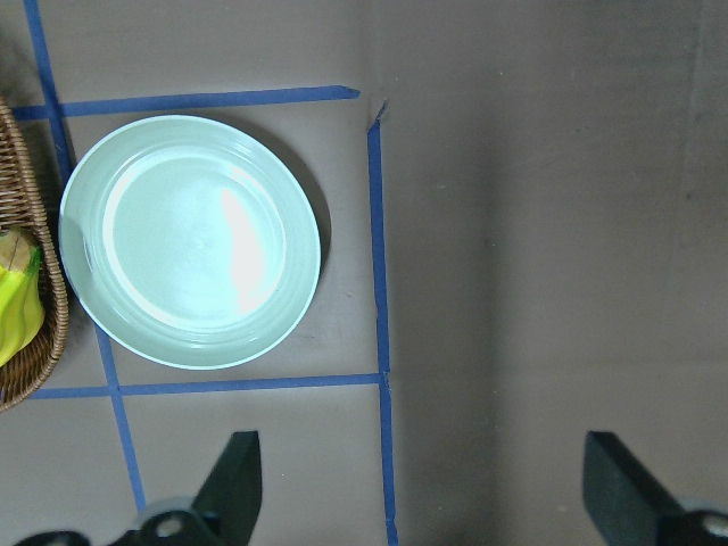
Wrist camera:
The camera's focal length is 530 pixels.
i need the depth for point (x=529, y=328)
Report lengths in millimetres.

444

For this image, determine the depth of point (x=614, y=477). Report lengths in millimetres.

128

Determine the distance from point (x=614, y=477) to point (x=215, y=94). Report lengths in millimetres.

361

What distance is point (x=10, y=389) from the camera at (millimetres)?

420

What distance is point (x=264, y=220) from the camera at (millimetres)?

411

